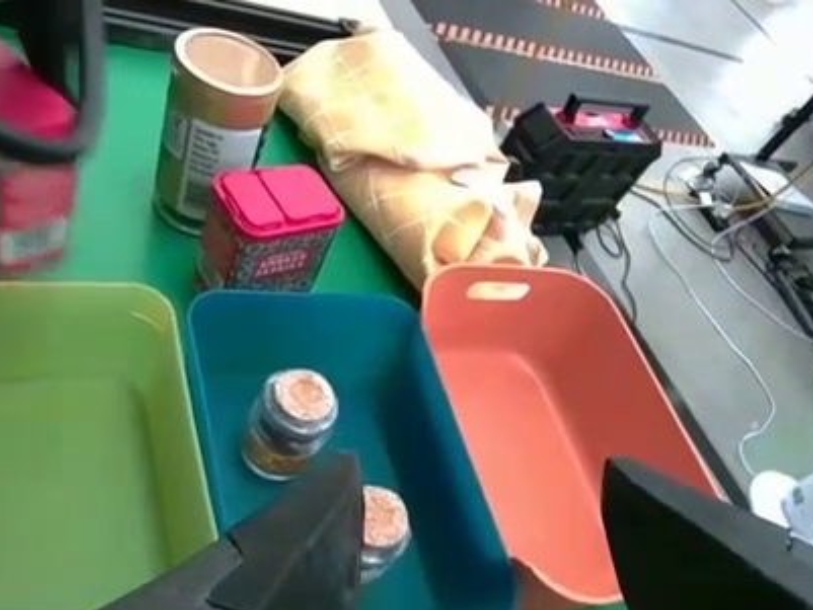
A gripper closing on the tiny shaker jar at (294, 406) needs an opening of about 3.8 centimeters.
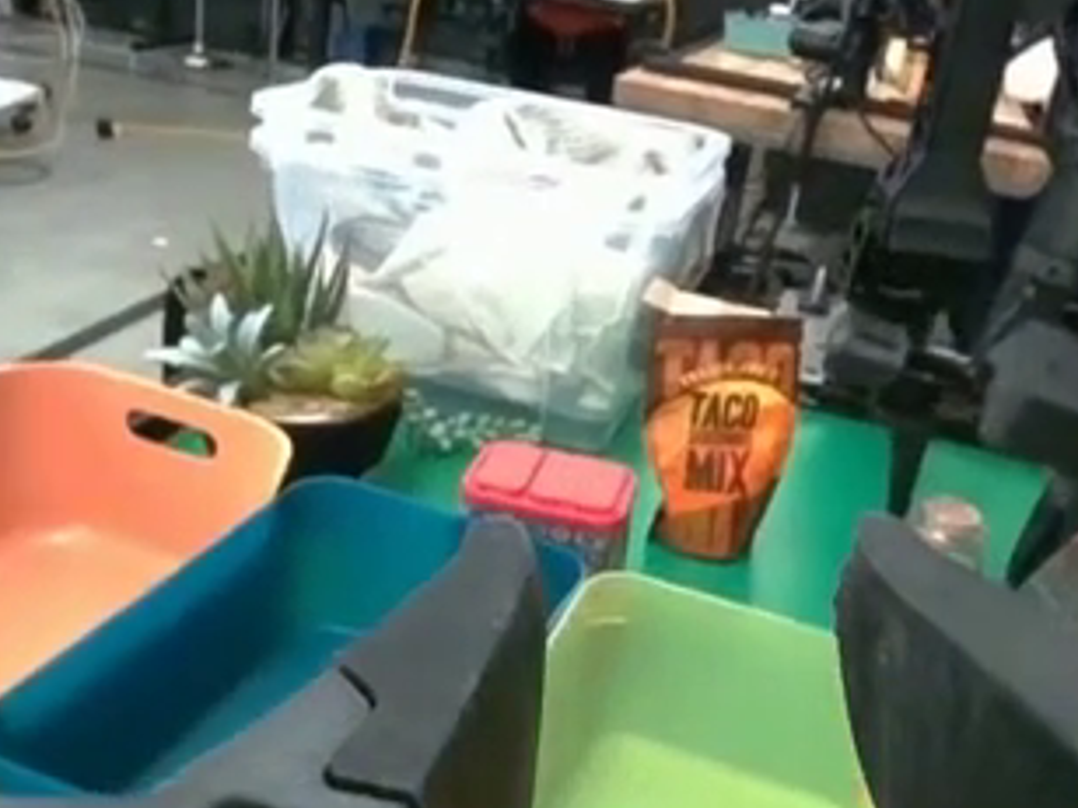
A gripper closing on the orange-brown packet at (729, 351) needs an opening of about 7.8 centimeters.
